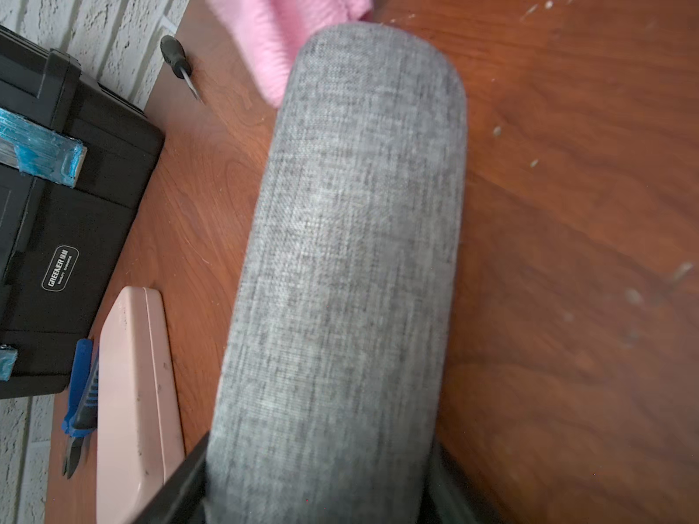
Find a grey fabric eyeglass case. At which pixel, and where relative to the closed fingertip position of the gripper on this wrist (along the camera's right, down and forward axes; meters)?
(348, 272), offset (0.010, -0.049, -0.021)

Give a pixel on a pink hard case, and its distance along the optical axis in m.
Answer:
(136,386), 0.183 m

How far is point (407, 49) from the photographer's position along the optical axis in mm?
86

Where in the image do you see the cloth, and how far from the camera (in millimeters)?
(262, 46), 150 millimeters

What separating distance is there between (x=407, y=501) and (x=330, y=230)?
0.07 metres

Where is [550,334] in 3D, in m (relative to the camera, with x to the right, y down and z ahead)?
(0.055, 0.019, 0.087)

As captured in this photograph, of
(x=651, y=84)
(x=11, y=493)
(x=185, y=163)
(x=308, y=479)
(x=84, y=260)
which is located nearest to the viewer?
(x=308, y=479)

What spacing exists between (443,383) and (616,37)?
0.358 feet

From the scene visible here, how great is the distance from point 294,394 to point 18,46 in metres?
0.41

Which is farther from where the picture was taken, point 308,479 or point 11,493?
point 11,493

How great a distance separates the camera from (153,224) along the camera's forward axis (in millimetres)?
310

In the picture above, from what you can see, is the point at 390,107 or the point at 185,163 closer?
the point at 390,107

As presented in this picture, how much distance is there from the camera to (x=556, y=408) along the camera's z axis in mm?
83

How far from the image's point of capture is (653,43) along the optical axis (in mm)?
90

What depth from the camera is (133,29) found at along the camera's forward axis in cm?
43.2

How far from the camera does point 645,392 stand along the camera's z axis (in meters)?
0.07

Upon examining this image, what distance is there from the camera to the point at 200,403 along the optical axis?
0.18 meters

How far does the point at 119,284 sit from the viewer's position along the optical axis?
0.35 meters

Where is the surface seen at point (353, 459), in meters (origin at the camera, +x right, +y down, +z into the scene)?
(0.000, 0.043, 0.068)
